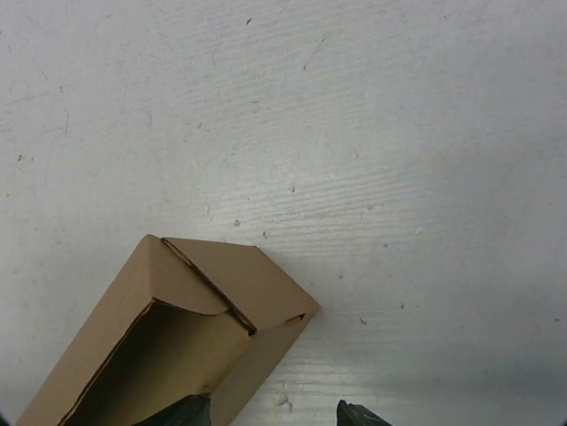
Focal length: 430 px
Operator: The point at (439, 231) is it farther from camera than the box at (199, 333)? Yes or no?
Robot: Yes.
